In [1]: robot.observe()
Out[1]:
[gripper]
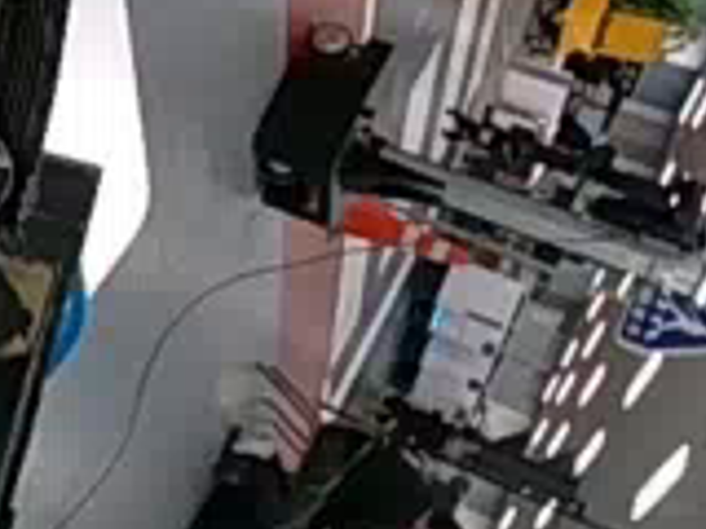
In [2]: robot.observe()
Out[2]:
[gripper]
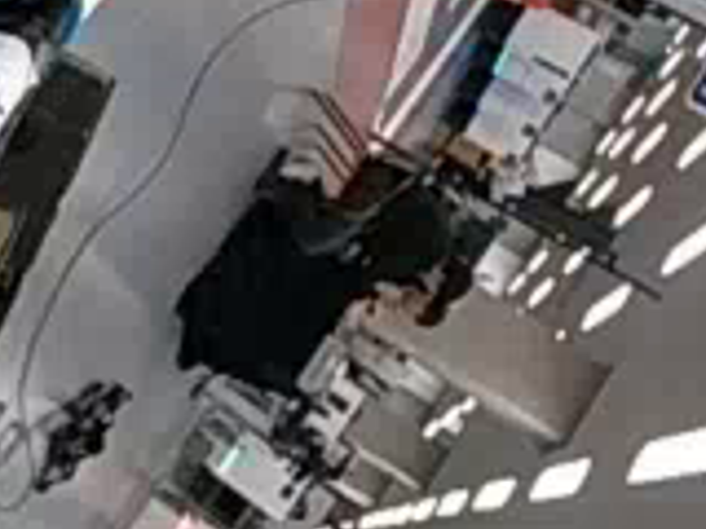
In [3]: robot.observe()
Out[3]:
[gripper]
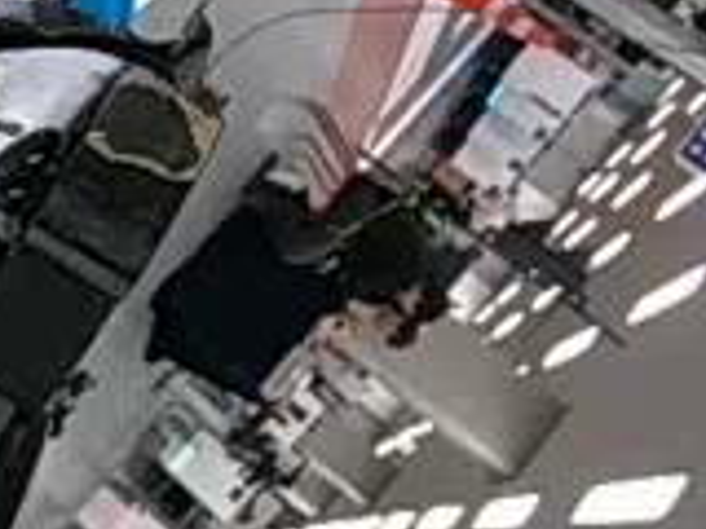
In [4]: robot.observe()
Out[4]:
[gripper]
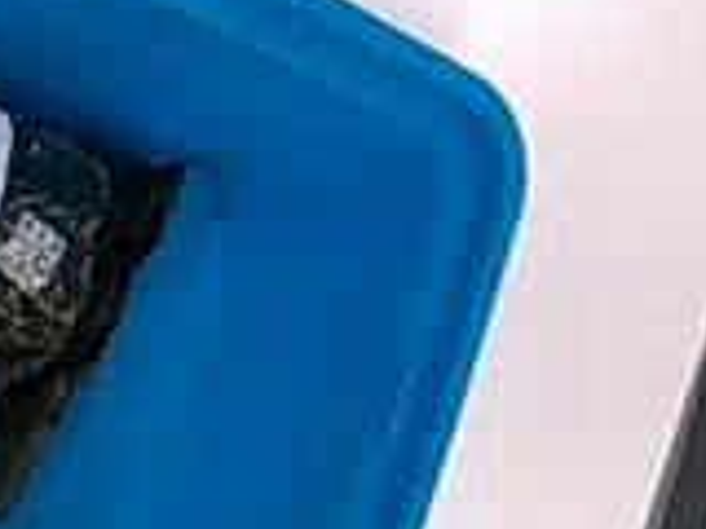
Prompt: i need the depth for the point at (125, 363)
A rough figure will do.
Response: 26 cm.

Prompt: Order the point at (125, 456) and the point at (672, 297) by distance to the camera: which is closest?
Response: The point at (125, 456).

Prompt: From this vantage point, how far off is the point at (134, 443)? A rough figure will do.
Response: 26 cm.

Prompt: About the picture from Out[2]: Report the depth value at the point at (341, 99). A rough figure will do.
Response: 551 cm.

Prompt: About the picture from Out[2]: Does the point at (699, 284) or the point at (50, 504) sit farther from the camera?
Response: The point at (699, 284).

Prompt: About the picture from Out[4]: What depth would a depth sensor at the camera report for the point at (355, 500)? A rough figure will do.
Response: 22 cm.

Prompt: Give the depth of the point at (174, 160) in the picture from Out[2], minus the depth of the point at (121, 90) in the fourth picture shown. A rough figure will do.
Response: 330 cm.

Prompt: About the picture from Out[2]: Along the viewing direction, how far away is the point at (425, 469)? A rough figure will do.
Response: 872 cm.

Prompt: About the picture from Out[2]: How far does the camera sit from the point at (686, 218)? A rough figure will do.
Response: 759 cm.

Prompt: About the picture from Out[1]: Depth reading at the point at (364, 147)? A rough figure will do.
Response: 349 cm.

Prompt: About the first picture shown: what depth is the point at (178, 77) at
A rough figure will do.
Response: 261 cm.

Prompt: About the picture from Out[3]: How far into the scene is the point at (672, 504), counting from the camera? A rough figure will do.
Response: 505 cm.

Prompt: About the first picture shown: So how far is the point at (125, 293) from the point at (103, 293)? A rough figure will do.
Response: 17 cm.

